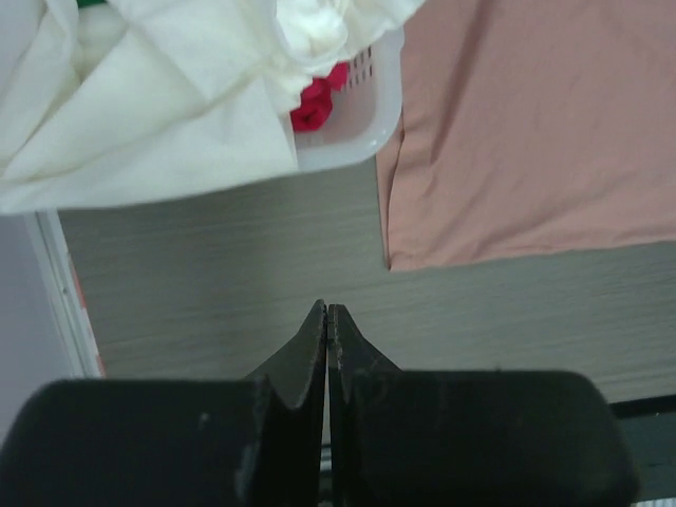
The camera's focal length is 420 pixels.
<question>Of pixel (635, 285) and pixel (341, 154), which lies nearer to the camera? Answer in a sentence.</question>
<answer>Pretty sure it's pixel (341, 154).</answer>
<question>For the log: distance between pixel (102, 108) and pixel (248, 369)? Answer in a sentence.</question>
<answer>It comes to 258mm.</answer>
<question>How far is pixel (149, 267) away from pixel (263, 124)? Tell me briefly.</question>
<answer>Looks like 213mm.</answer>
<question>How far is pixel (248, 369) from me, looking through this camera? Tell me briefly.</question>
<answer>Close to 394mm.</answer>
<question>Quick one: depth of pixel (443, 342)? Tell me briefly.</question>
<answer>Roughly 397mm.</answer>
<question>Pixel (149, 267) is less than 700mm from camera, true? Write 1 for yes and 0 for no.</question>
<answer>1</answer>
<question>How far does pixel (263, 124) lie from the point of view of this shot? Tell me briefly.</question>
<answer>About 218mm.</answer>
